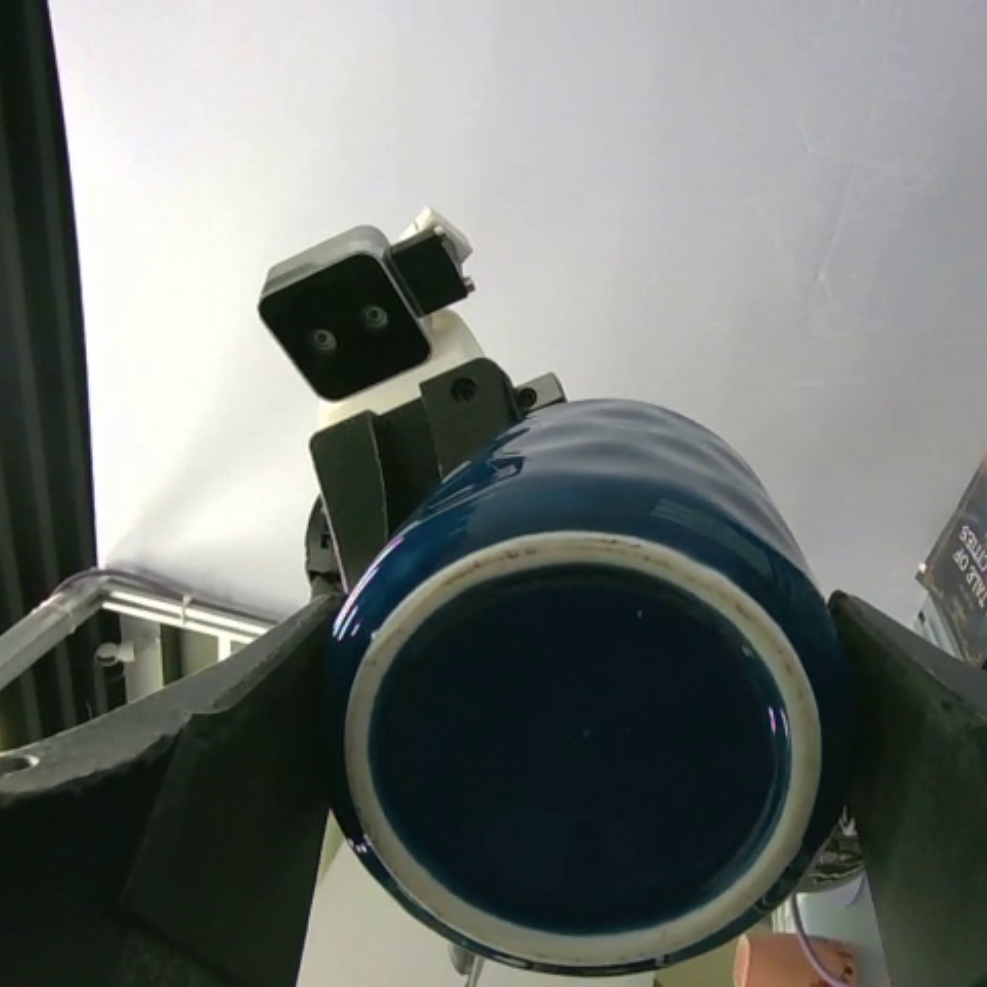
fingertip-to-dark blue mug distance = 0.038 m
